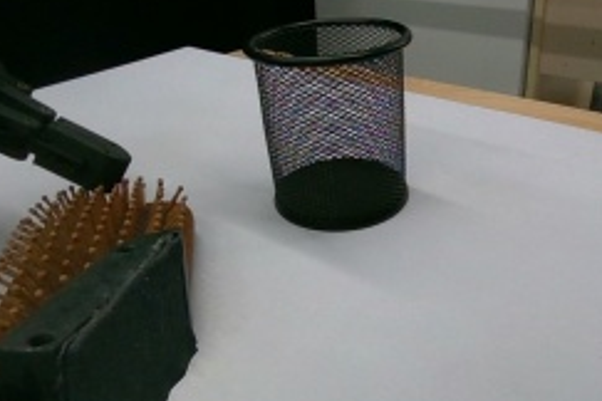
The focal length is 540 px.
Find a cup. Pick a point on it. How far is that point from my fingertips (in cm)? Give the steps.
Where the fingertips would meet: pixel (408, 251), depth: about 11.2 cm
Cup: pixel (328, 60), depth: about 25.5 cm
Forward = object depth - fingertip depth = 25.5 - 11.2 = 14.3 cm
Right of the fingertips: about -2.6 cm
Down from the fingertips: about -8.2 cm
Straight-line distance = sqrt(forward^2 + right^2 + down^2) = sqrt(14.3^2 + (-2.6)^2 + (-8.2)^2) = 16.7 cm
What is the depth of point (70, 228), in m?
0.246
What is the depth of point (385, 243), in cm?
29.3
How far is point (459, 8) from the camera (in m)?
1.520
